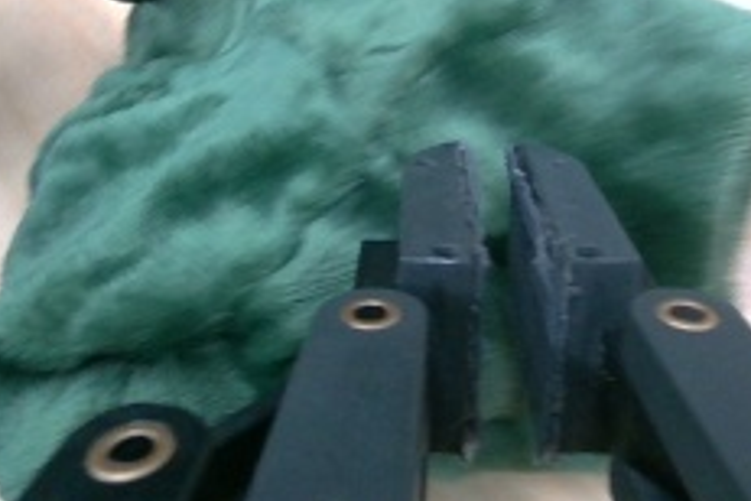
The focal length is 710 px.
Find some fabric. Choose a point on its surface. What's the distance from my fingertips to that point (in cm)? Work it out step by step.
Where the fingertips would meet: pixel (483, 196), depth ≈ 11.2 cm
Fabric: pixel (385, 17), depth ≈ 13.0 cm
Ahead = object depth - fingertip depth = 13.0 - 11.2 = 1.8 cm
Right of the fingertips ≈ -1.7 cm
Down from the fingertips ≈ -3.2 cm
Total distance = √(ahead² + right² + down²) = √(1.8² + (-1.7)² + (-3.2)²) = 4.0 cm
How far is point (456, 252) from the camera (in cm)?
7.7
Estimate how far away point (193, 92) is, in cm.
13.2
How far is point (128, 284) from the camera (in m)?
0.106
